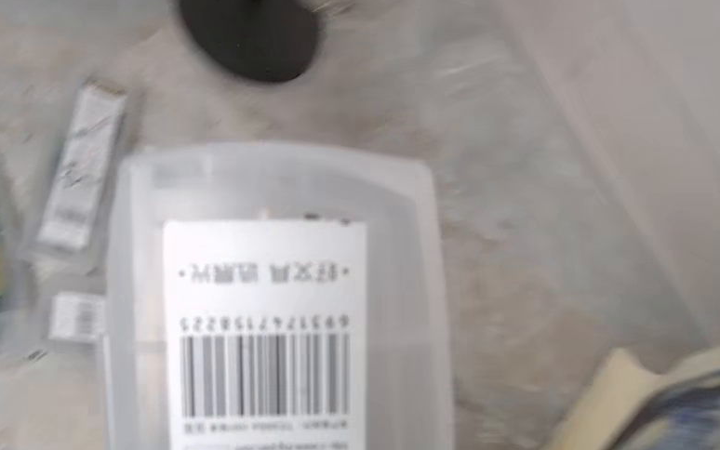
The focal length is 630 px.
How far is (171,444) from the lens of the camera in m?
0.065

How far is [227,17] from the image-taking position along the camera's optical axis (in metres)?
0.476

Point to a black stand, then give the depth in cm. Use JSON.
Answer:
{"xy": [254, 19], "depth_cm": 48.3}

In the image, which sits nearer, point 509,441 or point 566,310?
point 509,441

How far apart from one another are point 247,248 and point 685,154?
1.834 ft

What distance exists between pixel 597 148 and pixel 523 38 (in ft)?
0.399

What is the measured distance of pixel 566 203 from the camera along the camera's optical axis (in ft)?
1.864

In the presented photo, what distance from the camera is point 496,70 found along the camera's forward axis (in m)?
0.603

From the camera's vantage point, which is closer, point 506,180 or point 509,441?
point 509,441

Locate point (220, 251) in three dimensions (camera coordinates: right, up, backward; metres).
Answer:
(-0.016, -0.003, -0.068)

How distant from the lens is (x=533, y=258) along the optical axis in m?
0.521

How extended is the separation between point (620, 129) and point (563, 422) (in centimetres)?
25.9

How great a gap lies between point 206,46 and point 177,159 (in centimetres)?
42.1

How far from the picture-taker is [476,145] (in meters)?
0.551

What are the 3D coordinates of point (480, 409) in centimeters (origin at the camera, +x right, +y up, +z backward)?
(8.3, -12.3, -43.5)

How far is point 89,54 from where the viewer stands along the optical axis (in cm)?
43.1

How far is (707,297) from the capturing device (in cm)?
56.4

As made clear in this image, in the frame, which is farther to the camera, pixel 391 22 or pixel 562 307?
pixel 391 22
